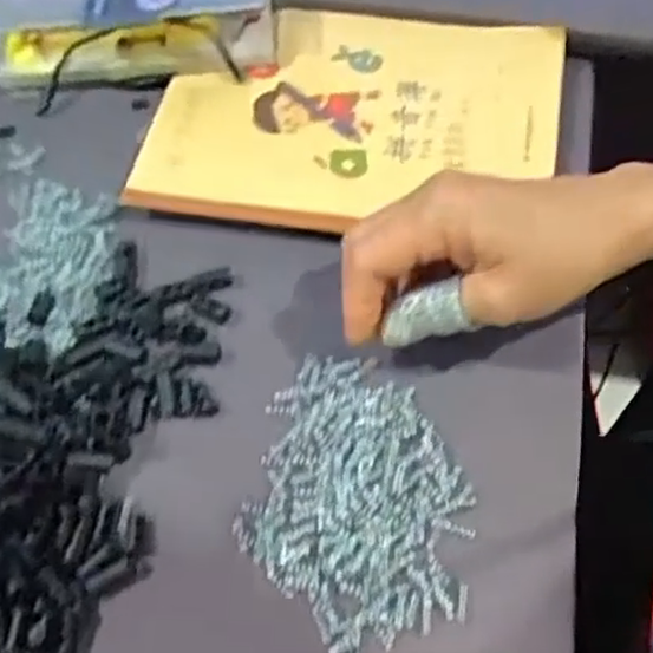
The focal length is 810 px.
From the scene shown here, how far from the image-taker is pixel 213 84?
44.6 cm

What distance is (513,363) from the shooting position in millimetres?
365

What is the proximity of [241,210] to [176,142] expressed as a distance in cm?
5.5

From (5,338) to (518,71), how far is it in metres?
0.290

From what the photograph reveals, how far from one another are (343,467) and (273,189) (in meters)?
0.147

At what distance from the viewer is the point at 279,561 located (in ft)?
1.089

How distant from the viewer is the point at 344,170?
411 millimetres

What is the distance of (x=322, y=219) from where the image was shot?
40.0 cm

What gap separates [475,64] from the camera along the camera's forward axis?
1.428ft

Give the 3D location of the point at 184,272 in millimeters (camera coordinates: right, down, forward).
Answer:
(-67, -27, 404)

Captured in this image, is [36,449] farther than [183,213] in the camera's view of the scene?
No

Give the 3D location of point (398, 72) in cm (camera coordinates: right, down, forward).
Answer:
(4.0, -13.8, 43.6)

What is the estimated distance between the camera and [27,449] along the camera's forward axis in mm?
342

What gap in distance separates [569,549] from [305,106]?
256mm

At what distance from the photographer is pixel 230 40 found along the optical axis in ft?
1.458

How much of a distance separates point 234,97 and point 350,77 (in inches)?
2.48

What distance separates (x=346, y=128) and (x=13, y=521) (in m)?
0.239

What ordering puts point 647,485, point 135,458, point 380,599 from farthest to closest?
point 647,485 → point 135,458 → point 380,599

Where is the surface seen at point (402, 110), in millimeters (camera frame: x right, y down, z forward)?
(41, -115, 425)

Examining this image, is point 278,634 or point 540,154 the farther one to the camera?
point 540,154

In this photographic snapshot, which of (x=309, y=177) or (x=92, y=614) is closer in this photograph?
(x=92, y=614)

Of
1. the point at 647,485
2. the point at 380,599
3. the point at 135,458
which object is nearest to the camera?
the point at 380,599

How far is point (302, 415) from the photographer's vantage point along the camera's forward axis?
35.9cm
